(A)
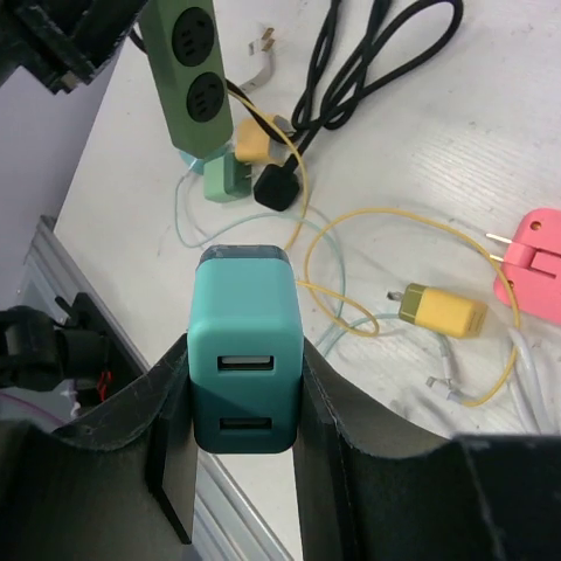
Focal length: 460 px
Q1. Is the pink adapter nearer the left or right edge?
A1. right

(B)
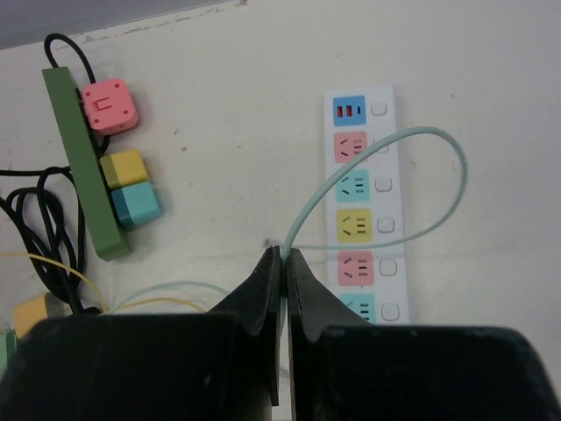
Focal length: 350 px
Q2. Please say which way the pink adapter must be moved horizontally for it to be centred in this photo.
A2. right

